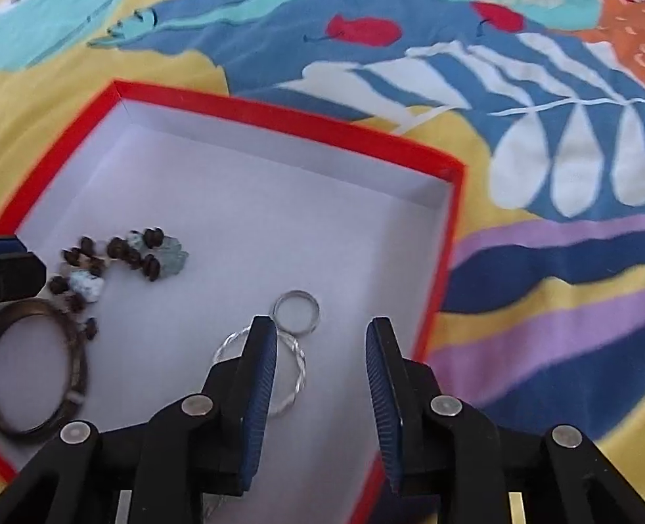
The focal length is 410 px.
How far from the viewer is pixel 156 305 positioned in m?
0.17

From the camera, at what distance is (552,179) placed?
20.1 cm

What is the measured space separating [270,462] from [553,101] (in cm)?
28.2

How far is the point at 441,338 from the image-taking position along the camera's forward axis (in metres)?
0.16

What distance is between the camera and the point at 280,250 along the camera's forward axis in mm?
189

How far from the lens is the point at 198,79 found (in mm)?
246

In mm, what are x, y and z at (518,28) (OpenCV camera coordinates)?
(183, -211, 296)

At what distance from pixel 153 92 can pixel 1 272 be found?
132 millimetres

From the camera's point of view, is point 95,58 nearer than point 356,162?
No

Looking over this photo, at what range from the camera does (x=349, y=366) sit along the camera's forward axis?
0.533 feet

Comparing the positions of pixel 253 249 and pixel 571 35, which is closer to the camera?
pixel 253 249

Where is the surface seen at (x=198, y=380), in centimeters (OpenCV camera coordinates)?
(-5.2, 5.1, 16.1)

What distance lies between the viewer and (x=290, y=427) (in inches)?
5.95

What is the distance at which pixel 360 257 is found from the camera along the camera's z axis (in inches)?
7.33

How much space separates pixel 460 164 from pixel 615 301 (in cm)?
10.3

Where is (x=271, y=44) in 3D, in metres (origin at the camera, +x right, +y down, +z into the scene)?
(-0.039, -0.164, 0.273)

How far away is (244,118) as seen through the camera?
194 mm

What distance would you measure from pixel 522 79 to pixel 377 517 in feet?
0.95

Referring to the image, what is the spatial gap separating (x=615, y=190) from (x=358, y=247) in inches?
6.45

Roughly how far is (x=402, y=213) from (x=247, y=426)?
141 millimetres

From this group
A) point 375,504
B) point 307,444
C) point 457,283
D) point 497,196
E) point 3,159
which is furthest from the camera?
point 3,159

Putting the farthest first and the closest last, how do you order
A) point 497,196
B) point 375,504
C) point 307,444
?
1. point 497,196
2. point 307,444
3. point 375,504

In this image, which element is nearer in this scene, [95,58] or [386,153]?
[386,153]
